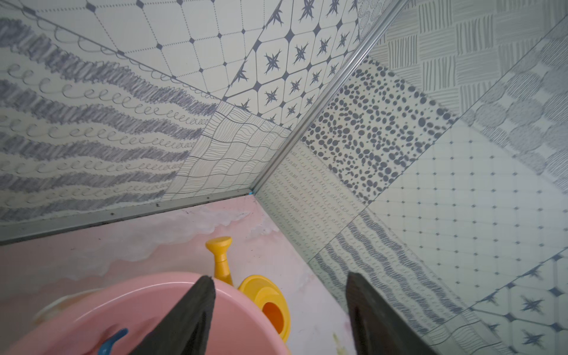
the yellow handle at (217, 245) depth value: 0.31 metres.
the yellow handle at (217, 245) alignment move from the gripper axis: Left 0.10 metres, down 0.15 metres.
